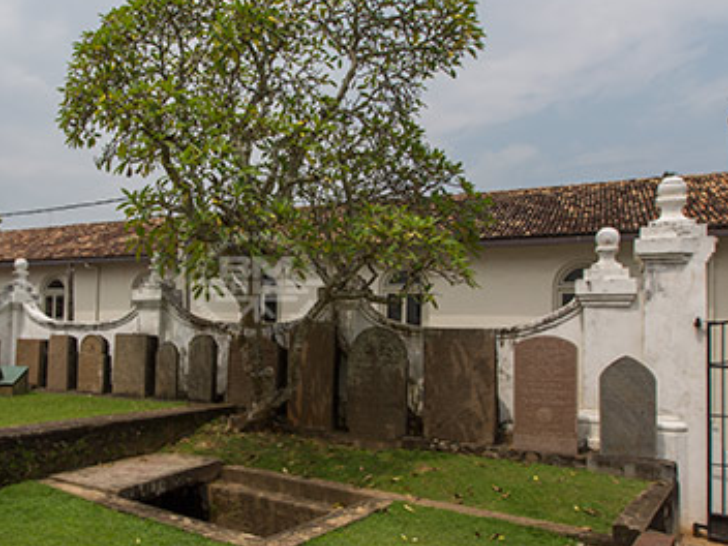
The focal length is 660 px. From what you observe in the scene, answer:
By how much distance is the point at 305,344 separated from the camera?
8619mm

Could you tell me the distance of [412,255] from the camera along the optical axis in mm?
6984

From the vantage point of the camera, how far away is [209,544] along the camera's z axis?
166 inches

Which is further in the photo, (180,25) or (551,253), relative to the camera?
(551,253)

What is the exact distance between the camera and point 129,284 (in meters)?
19.2

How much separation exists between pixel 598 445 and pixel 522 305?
7932 mm

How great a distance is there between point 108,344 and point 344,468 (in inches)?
222

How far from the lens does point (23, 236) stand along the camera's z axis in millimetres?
22139

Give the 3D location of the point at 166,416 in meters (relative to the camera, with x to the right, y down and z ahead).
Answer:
(-2.34, 1.69, 7.53)

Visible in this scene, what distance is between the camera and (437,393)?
25.5 ft

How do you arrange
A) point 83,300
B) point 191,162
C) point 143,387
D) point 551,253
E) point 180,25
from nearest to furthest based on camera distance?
point 191,162
point 180,25
point 143,387
point 551,253
point 83,300

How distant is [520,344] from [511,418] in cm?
110

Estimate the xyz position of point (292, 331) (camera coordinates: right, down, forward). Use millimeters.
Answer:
(-1013, 804, 9069)

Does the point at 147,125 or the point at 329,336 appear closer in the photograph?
the point at 147,125

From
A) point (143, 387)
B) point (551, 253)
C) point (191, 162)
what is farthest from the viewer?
point (551, 253)

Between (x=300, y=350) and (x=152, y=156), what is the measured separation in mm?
3150

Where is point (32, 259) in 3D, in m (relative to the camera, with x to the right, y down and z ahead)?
(-10.44, -0.45, 19.51)

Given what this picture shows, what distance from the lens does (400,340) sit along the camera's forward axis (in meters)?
7.97

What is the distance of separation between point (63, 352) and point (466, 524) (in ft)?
26.1

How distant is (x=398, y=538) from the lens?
184 inches

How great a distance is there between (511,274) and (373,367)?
320 inches

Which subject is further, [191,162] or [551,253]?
[551,253]

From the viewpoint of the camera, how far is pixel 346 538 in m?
4.57
